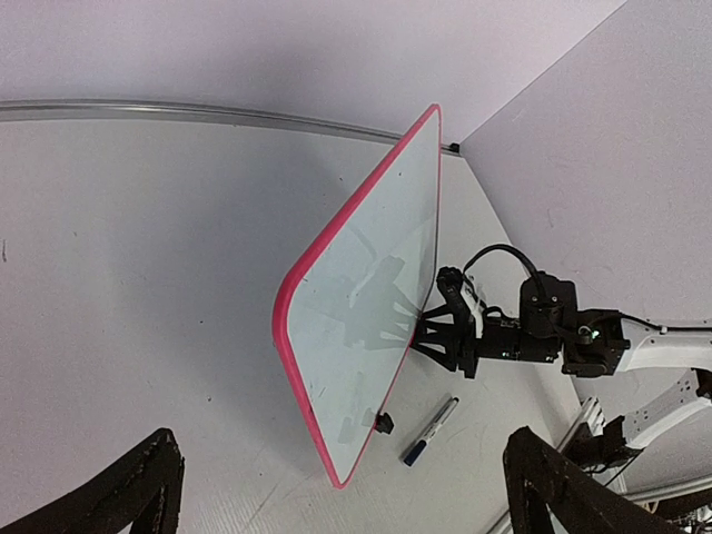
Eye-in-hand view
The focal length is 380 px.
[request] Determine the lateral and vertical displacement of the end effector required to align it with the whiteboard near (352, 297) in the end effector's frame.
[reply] right by 0.1 inches / down by 1.9 inches
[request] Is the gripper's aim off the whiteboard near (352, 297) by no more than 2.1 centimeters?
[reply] no
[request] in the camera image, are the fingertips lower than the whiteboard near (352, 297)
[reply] yes
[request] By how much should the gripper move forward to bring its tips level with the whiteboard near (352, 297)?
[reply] 6.4 inches
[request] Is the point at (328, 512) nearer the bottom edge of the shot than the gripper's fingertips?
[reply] yes
